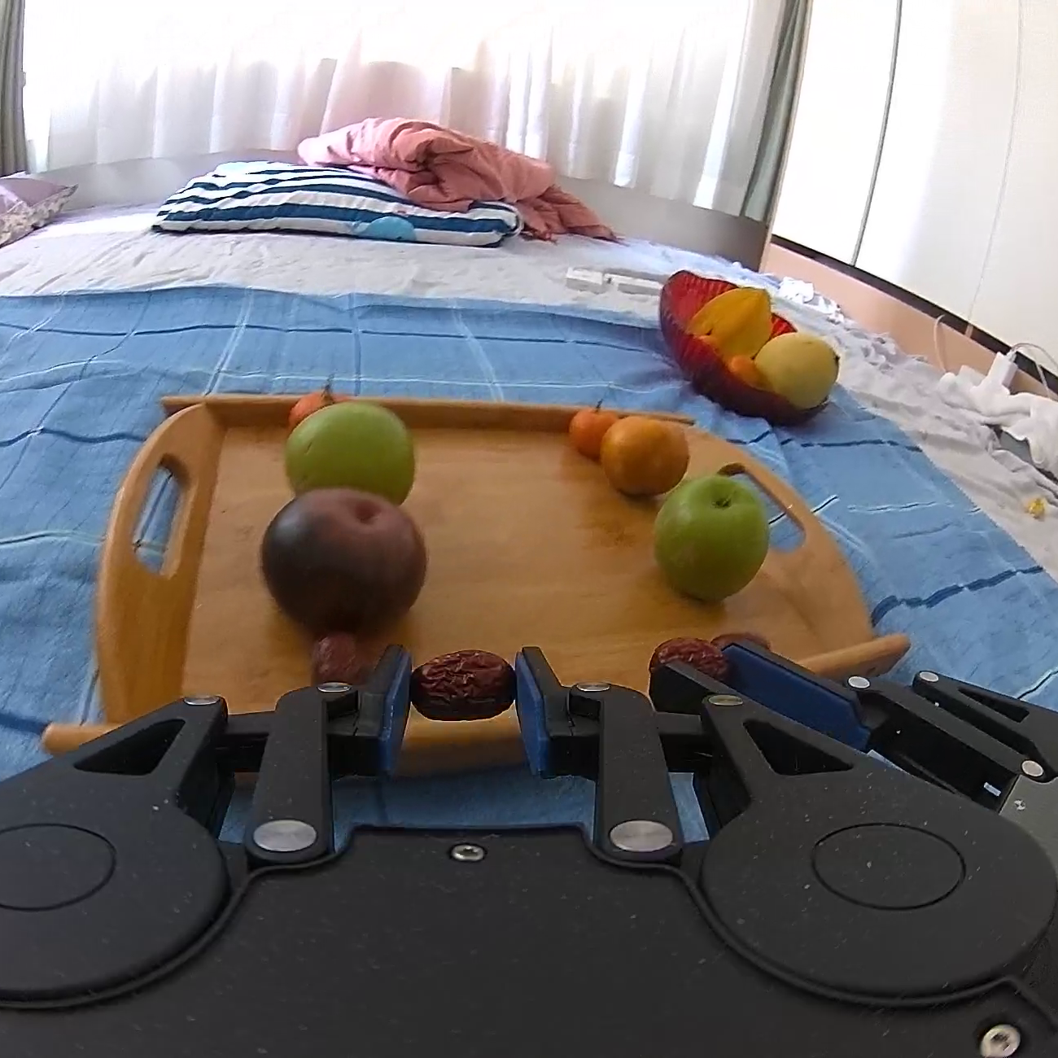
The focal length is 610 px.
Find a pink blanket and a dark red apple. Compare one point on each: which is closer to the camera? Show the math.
Pink blanket: pixel (439, 167), depth ~ 101.5 cm
Dark red apple: pixel (345, 560), depth ~ 21.5 cm
Comparison: 21.5 < 101.5
Answer: dark red apple
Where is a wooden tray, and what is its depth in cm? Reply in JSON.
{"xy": [539, 556], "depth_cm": 30.0}
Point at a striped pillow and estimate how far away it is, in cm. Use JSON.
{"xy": [241, 196], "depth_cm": 98.0}
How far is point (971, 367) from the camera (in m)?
0.944
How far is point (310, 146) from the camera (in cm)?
117.9
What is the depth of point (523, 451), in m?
0.383
